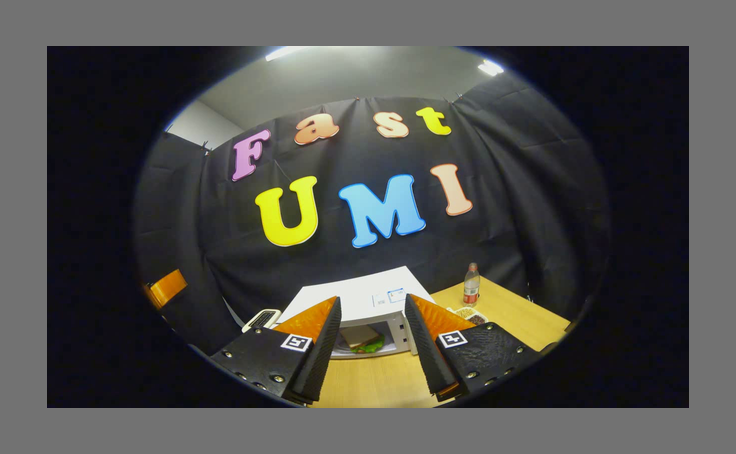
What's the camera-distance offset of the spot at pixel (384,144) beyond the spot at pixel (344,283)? Roughly 12.3 cm
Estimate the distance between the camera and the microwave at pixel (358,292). Roughly 44.7 cm
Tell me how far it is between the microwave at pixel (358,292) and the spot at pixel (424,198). Roughly 52.7 cm
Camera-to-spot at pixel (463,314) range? Roughly 43.6 cm
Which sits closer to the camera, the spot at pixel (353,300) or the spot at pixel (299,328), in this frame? The spot at pixel (299,328)
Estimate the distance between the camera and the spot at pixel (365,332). Roughly 42.2 cm
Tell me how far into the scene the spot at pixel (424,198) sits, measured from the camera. Roughly 69.1 cm
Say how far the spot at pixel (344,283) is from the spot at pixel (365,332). Roughly 21.2 cm
